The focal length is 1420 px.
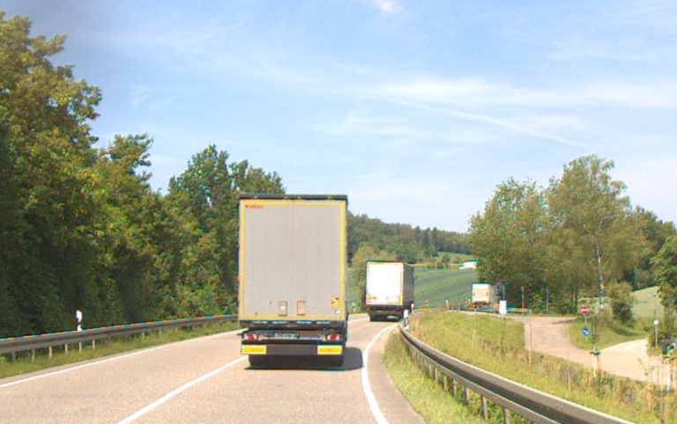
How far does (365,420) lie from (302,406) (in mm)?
2598

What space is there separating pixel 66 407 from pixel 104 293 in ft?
128

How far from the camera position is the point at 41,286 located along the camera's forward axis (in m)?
47.6

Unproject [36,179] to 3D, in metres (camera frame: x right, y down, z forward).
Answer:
(-9.25, -0.93, 43.41)

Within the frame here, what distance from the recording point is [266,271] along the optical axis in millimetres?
32582

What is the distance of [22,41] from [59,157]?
418 cm

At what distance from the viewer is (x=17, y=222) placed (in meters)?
41.8

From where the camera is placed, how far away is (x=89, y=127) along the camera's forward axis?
4794 centimetres

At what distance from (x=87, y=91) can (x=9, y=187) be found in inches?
336

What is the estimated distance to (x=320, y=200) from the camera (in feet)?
107

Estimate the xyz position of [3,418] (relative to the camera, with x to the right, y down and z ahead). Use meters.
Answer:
(-4.51, 2.64, 18.84)

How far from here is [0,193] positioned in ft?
140

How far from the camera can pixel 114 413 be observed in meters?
20.0

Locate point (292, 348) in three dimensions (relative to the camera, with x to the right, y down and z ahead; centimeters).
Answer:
(-105, 301, 3263)

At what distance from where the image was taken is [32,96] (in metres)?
42.9

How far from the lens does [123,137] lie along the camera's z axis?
63336mm
